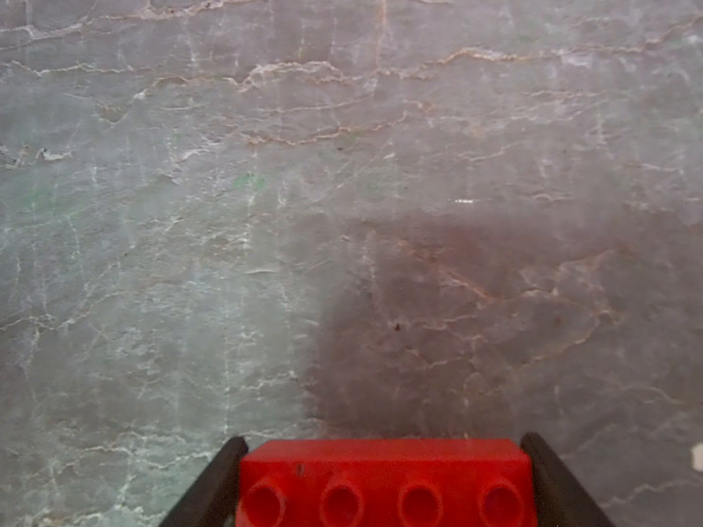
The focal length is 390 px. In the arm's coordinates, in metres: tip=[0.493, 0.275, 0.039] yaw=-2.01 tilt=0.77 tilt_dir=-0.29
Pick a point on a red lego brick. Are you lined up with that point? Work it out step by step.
Red lego brick: pixel (359, 516)
Where the gripper would land, going straight down: (388, 462)
Offset right in the image ≈ -0.001 m
Offset up in the image ≈ -0.004 m
Image right, in the arm's axes = (cos(yaw), sin(yaw)) = (cos(-2.01), sin(-2.01)) = (-0.425, -0.905)
Image up, in the arm's axes = (-sin(yaw), cos(yaw)) = (0.905, -0.425)
Move = offset right × image right + offset up × image up = -0.001 × (-0.425, -0.905) + (-0.004) × (0.905, -0.425) = (-0.003, 0.003) m
Target = tip + move = (0.493, 0.275) + (-0.003, 0.003) = (0.490, 0.278) m
Length of the move = √((-0.003)² + 0.003²) = 0.004 m
Lined up (within 0.02 m)? 0.004 < 0.02, so yes
